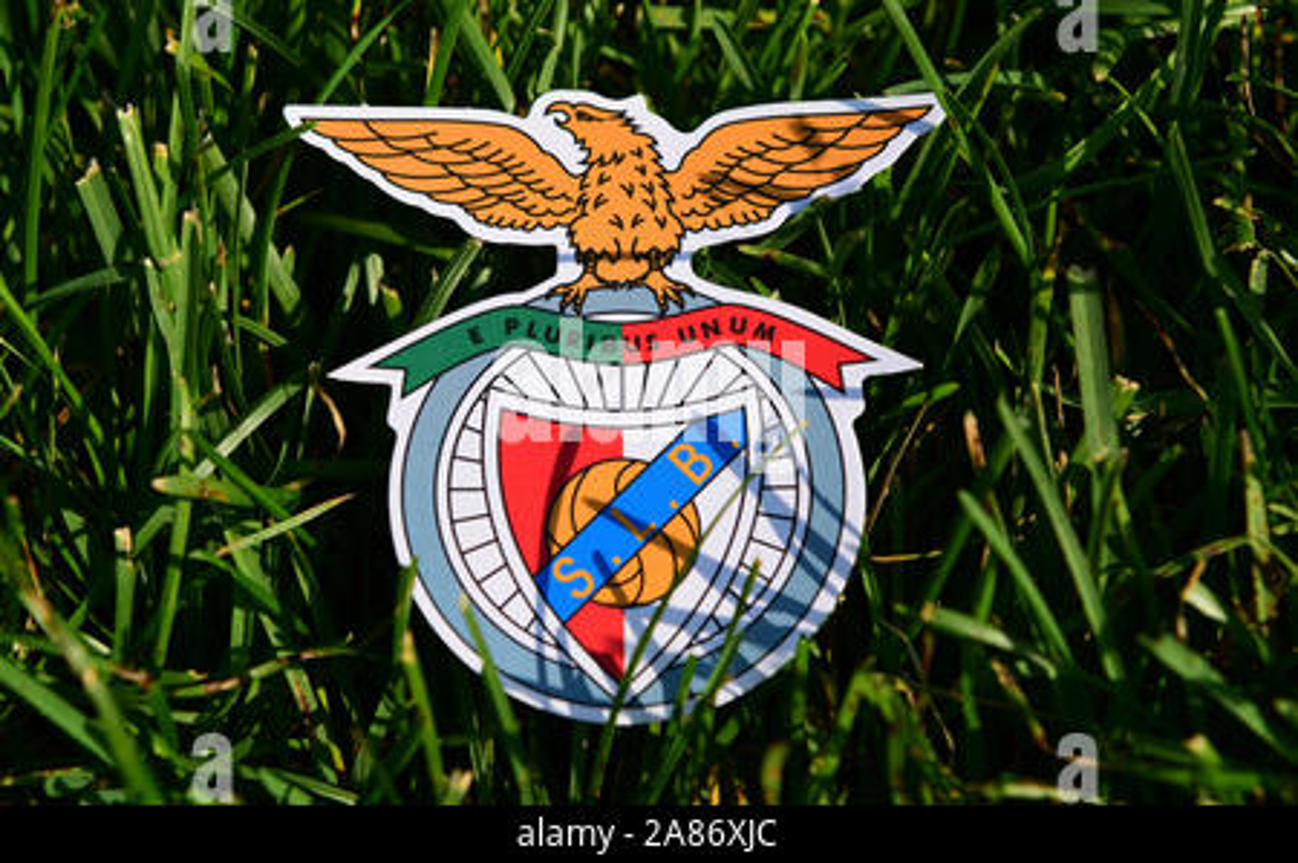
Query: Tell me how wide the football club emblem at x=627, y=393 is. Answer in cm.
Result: 8.5
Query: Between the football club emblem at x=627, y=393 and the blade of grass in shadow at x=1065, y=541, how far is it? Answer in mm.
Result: 64
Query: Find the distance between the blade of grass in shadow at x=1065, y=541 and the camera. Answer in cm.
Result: 24.3
